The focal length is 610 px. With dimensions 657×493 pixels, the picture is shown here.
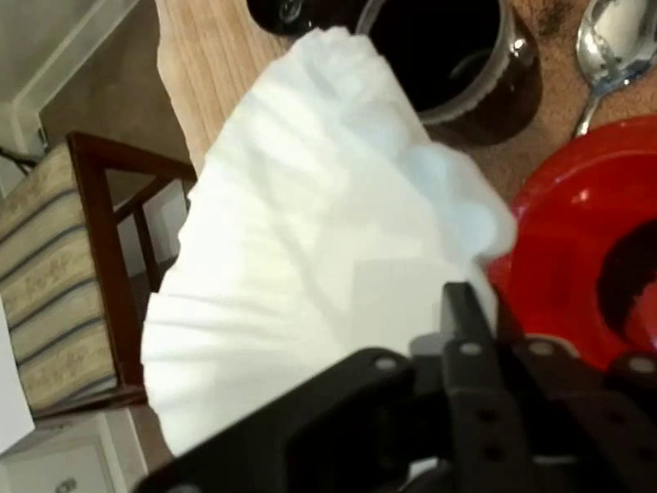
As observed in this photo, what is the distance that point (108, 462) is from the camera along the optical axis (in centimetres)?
167.4

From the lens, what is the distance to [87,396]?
1.126 m

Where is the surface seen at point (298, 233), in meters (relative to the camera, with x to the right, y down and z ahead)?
(-0.010, -0.004, 0.197)

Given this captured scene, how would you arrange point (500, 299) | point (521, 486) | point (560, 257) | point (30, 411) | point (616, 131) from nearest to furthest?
1. point (521, 486)
2. point (500, 299)
3. point (616, 131)
4. point (560, 257)
5. point (30, 411)

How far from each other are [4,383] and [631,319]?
1315 mm

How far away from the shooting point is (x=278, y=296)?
7.83 inches

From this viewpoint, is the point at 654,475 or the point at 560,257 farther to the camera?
the point at 560,257

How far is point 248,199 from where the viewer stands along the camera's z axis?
0.673 ft

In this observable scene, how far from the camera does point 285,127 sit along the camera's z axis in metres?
0.198

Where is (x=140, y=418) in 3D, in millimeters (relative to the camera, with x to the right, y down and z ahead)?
(-498, 458, 1628)

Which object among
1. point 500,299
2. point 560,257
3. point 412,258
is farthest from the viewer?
point 560,257

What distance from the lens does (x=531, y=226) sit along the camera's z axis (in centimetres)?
26.3

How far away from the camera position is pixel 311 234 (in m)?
0.195

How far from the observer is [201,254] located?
0.211 meters

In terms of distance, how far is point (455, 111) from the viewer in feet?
0.875

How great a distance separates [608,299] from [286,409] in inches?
8.73

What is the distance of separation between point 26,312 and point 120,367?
0.994 ft

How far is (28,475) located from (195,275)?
5.128 feet

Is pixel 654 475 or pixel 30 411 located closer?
pixel 654 475

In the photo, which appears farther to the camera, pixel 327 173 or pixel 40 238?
pixel 40 238

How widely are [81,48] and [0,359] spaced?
1.170m

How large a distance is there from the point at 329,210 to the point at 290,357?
0.049 m

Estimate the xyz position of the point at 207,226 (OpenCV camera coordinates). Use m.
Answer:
(-0.041, -0.007, 0.211)
